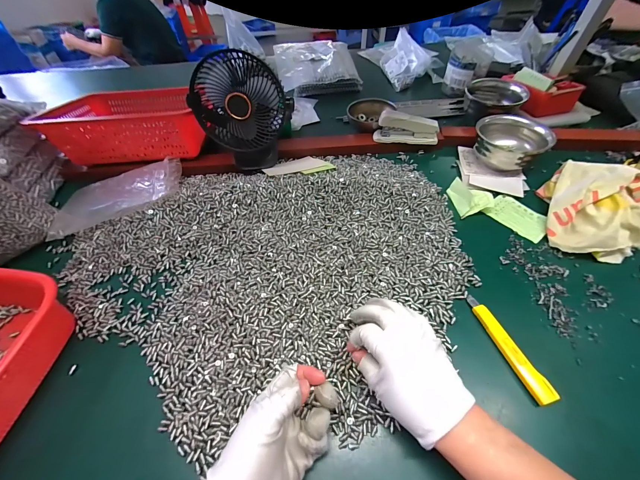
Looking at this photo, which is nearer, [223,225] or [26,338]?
[26,338]

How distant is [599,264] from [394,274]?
293mm

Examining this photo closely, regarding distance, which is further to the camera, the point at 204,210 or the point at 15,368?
the point at 204,210

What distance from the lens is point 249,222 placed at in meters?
0.437

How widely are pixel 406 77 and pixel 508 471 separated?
0.839m

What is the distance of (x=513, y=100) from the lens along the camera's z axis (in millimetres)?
600

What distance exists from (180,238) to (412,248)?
364 millimetres

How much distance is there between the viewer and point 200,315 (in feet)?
1.160

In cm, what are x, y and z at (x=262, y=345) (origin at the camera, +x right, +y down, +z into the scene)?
(-6.8, 12.5, 32.4)

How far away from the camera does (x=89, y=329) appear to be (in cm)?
35.5

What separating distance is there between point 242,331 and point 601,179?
544mm

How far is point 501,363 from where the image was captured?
31.6 centimetres

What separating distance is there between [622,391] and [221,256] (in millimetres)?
520

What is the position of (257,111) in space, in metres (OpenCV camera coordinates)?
(-0.105, -0.215, 0.460)

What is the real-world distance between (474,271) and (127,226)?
0.539 metres

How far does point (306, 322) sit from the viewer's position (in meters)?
0.346

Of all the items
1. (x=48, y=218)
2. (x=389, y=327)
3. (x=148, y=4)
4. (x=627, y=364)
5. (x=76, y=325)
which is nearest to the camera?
(x=389, y=327)

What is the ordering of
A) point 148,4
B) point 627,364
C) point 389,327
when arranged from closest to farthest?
point 389,327, point 627,364, point 148,4

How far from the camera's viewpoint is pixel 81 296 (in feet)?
1.273

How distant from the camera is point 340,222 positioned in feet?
1.468

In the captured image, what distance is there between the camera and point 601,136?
1.795ft

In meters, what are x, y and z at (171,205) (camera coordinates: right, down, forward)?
(-0.246, -0.058, 0.455)

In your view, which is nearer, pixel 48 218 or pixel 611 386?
pixel 611 386
